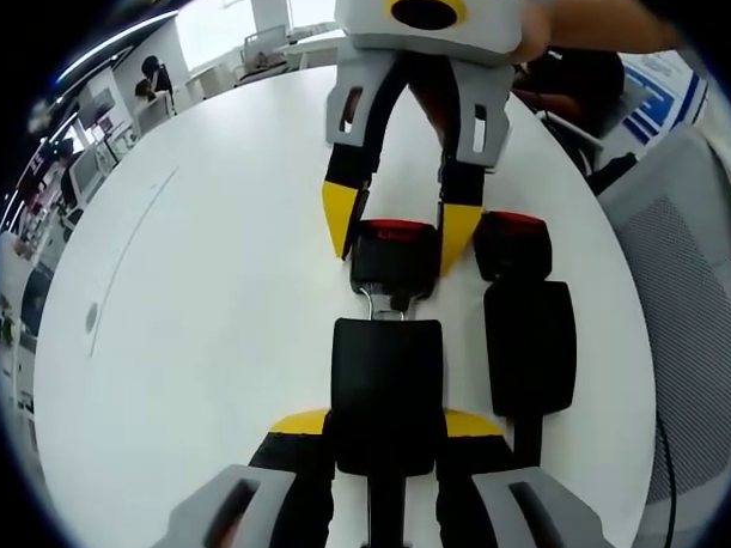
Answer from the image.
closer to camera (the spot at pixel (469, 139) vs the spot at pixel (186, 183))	the spot at pixel (469, 139)
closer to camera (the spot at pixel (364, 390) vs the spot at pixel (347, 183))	the spot at pixel (364, 390)
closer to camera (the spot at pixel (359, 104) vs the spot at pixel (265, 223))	the spot at pixel (359, 104)
